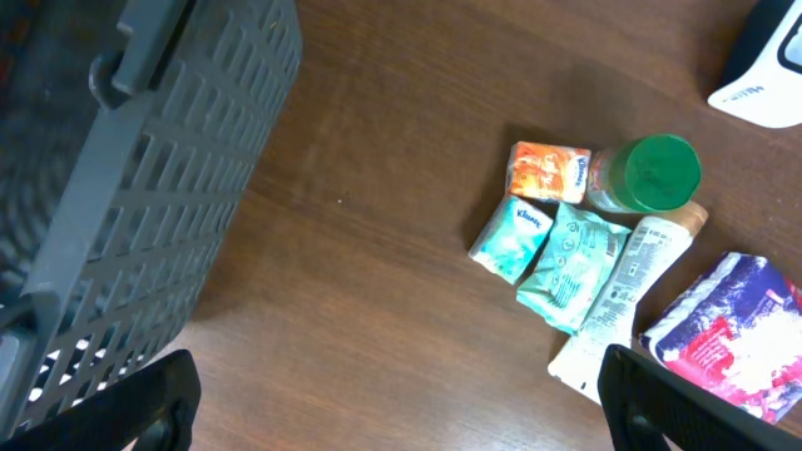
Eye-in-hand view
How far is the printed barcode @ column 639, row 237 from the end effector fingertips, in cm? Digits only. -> 37.9
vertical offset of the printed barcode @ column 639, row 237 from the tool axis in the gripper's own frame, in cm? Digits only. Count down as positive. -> 11.1
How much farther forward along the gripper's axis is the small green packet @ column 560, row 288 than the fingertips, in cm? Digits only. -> 25.0
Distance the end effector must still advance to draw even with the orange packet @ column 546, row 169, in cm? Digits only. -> 31.0
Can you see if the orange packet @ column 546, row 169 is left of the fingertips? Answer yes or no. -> no
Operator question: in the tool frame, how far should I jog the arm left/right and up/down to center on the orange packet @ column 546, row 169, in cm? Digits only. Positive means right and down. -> 14.0, 5.2
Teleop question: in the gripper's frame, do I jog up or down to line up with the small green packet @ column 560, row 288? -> down
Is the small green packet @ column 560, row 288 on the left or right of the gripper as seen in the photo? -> right
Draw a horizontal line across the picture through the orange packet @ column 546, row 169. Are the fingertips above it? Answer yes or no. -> no
